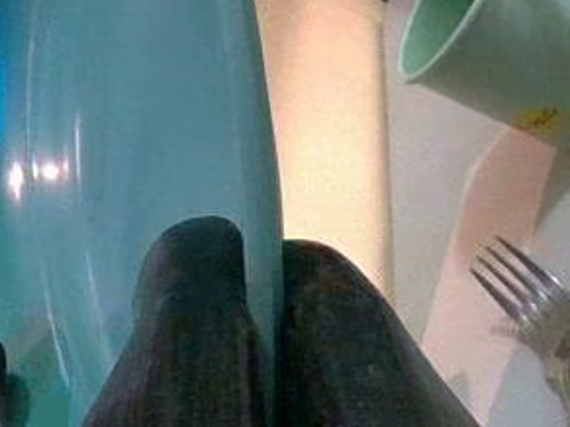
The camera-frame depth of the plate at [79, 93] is 17.5 cm.
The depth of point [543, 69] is 30.8 cm.
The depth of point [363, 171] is 60.0 cm.
